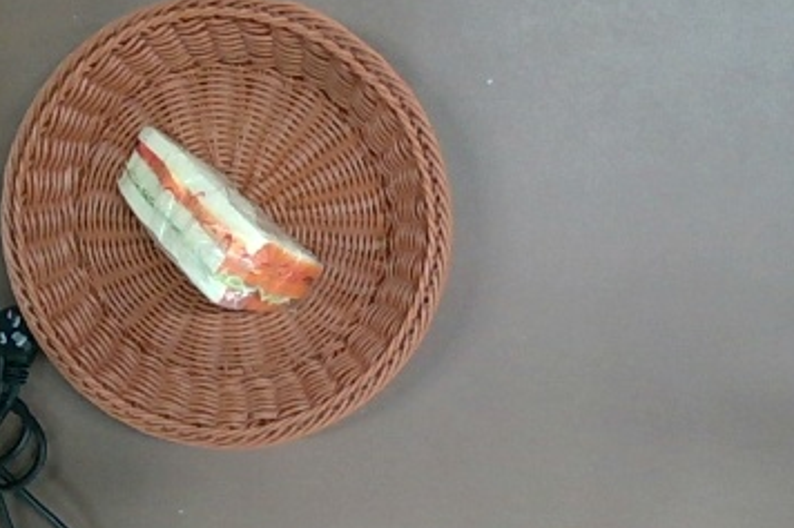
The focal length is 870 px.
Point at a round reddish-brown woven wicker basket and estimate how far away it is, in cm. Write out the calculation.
Pixel: (255, 81)
Edges: (3, 220), (449, 220)
Apparent size = 449 - 3 = 446 px
True size: about 28.9 cm
Depth = focal length * true size / apparent size = 870 * 28.9 / 446 = 56.4 cm
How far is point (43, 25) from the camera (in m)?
0.59
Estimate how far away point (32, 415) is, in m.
0.65
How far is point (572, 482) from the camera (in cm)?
65.0
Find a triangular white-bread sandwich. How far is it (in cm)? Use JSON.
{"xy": [239, 259], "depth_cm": 49.4}
